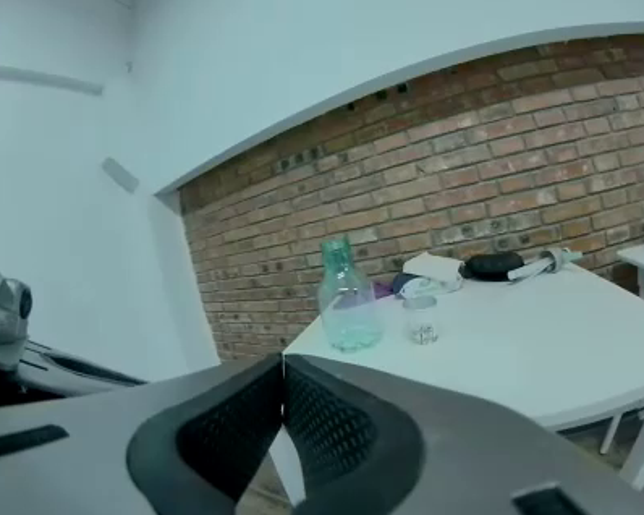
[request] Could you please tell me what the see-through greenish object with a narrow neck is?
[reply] A glass bottle or jug
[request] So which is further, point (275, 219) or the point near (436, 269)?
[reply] Point (275, 219)
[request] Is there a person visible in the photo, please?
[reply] No, there is no person in view.
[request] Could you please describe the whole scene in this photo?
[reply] A dark gripper reaches in from the bottom of the view, facing a white table that holds several items, including glassware and a cluster of things toward the back. Behind the table is a brick wall, with plain pale walls to the left and above it. Part of another piece of equipment can be seen at the left edge.
